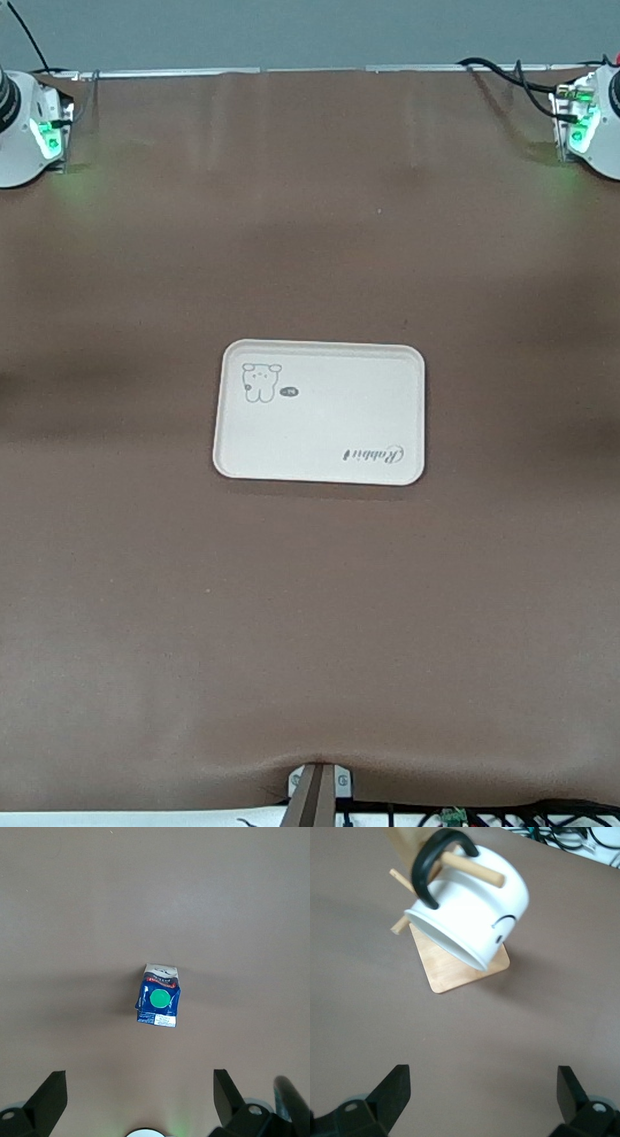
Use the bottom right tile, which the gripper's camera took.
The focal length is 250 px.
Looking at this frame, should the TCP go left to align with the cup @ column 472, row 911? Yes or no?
yes

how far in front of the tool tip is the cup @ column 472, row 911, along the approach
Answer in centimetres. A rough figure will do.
That'd be 5 centimetres.

